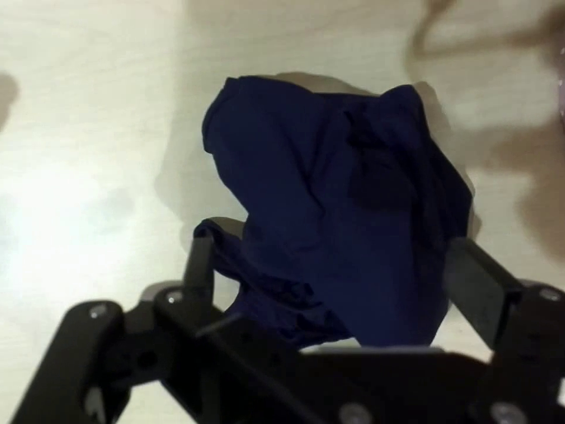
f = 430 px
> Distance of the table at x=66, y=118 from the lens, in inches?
Around 15.9 in.
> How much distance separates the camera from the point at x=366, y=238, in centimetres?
The point at x=366, y=238 sits about 27.5 cm away.
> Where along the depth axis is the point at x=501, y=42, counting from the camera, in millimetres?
I'd estimate 407 mm.
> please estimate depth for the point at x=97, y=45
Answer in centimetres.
Estimated at 39.8 cm.
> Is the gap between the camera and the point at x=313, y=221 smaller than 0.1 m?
no
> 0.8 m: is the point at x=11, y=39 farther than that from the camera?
no
